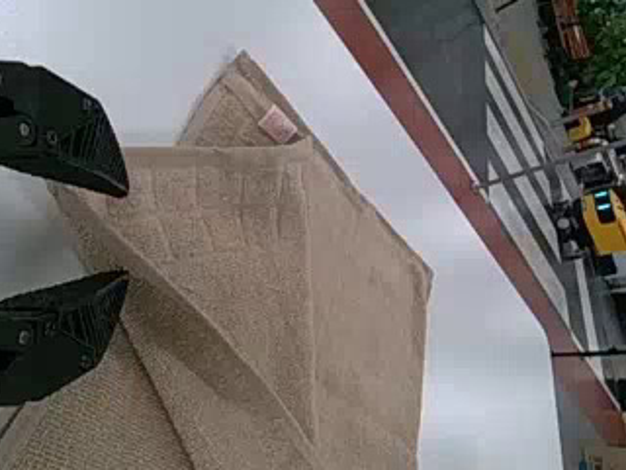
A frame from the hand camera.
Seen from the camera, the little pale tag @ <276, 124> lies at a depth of thirty-four centimetres.
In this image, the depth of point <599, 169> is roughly six hundred seventy-eight centimetres.
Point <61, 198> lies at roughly twenty-one centimetres from the camera.
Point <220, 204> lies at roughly twenty-eight centimetres from the camera.
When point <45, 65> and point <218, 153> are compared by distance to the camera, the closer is point <45, 65>.
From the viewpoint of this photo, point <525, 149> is five hundred sixty centimetres away.
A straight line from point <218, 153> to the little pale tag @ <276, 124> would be eight centimetres long.
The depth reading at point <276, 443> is twenty-seven centimetres.
